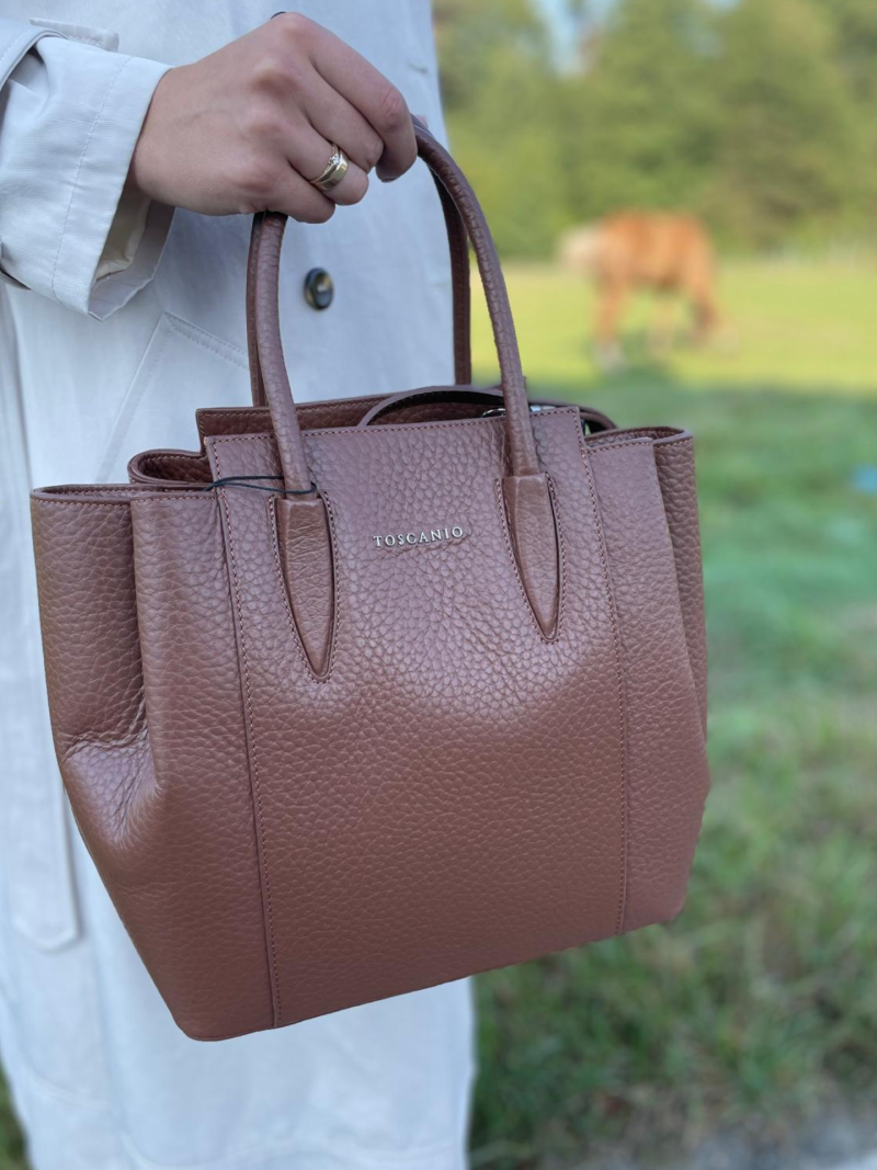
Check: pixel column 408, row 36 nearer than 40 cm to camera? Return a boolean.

False

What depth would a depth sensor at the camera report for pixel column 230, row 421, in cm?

69.0 cm

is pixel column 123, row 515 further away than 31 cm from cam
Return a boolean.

True

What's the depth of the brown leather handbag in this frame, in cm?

67.0 cm

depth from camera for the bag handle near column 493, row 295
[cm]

70.3 cm

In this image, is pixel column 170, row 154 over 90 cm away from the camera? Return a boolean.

False

